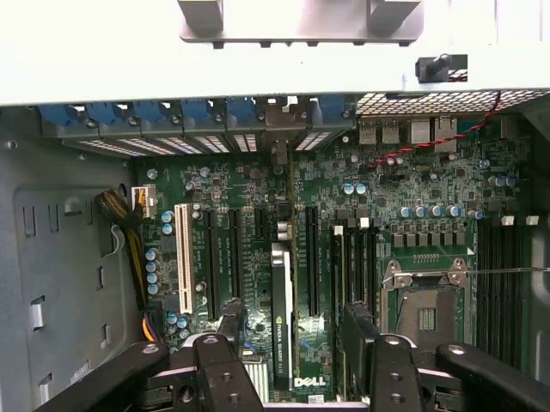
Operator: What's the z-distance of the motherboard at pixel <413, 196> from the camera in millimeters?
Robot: 276
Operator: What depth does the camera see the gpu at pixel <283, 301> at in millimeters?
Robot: 205
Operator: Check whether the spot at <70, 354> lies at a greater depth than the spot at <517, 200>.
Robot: No.
